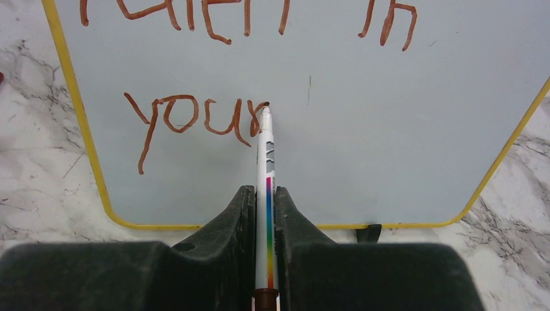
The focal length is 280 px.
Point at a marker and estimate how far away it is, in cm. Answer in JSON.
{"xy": [266, 293], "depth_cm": 10.4}
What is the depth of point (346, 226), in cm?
28.2
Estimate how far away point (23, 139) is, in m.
0.281
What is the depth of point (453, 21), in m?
0.183
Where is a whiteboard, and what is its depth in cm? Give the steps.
Pixel: (401, 98)
Edges: (77, 114), (529, 114)
Apparent span = 529 - 77 = 452 px
True span ~ 34.6 cm
Distance from the camera = focal length * true span / apparent span = 280 * 34.6 / 452 = 21.4 cm
